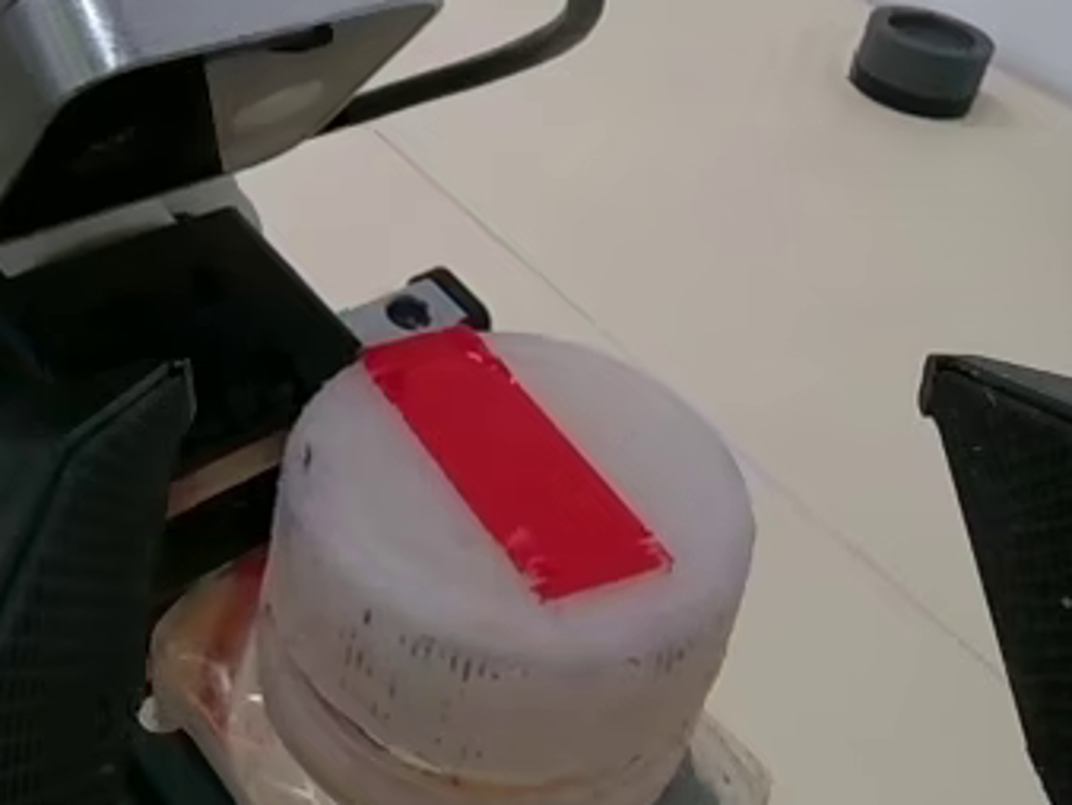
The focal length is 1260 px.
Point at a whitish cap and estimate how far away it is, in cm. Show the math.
Position in the image: (515, 534)
Edge pixels: (270, 555), (728, 641)
Span in pixels = √((728 - 270)² + (641 - 555)²) = 466 px
Real span ≈ 3.8 cm
Depth = focal length × real span / span in pixels = 1260 × 3.8 / 466 = 10.3 cm
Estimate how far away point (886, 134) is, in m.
0.579
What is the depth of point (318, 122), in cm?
14.0
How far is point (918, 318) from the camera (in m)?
0.452
